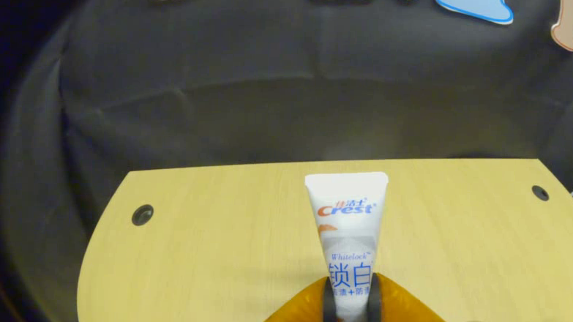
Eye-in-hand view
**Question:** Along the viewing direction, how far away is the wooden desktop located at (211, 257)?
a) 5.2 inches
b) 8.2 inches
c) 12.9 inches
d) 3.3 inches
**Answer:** c

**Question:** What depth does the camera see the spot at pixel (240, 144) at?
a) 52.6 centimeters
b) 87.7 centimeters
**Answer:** a

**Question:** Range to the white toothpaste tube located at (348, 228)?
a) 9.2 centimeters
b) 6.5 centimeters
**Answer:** a

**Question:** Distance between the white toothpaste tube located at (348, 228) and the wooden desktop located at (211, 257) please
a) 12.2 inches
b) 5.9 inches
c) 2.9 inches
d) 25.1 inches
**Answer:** a

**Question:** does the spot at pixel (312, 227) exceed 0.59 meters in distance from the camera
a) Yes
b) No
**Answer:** b

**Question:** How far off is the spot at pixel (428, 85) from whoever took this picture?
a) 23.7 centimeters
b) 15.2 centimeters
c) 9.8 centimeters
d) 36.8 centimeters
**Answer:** d

